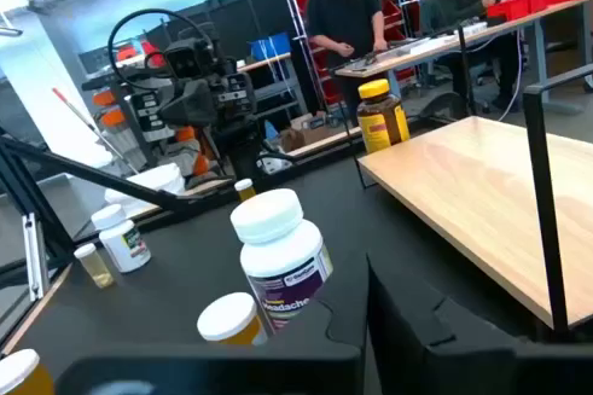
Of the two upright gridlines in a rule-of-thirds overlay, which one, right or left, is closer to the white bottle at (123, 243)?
left
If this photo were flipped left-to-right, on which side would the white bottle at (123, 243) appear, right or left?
right
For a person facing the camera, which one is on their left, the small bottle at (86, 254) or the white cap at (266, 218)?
the white cap
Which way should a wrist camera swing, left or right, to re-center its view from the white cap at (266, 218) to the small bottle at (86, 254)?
left
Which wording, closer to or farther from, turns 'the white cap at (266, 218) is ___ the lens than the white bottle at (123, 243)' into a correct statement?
closer to
